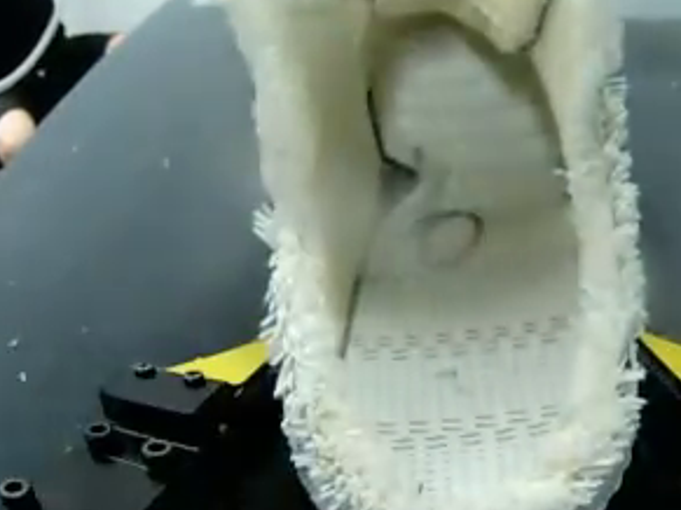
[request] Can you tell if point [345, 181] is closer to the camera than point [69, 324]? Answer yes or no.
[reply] yes
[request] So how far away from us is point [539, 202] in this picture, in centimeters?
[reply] 14.5
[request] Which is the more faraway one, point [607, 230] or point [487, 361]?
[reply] point [487, 361]
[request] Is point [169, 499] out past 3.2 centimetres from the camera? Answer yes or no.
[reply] yes
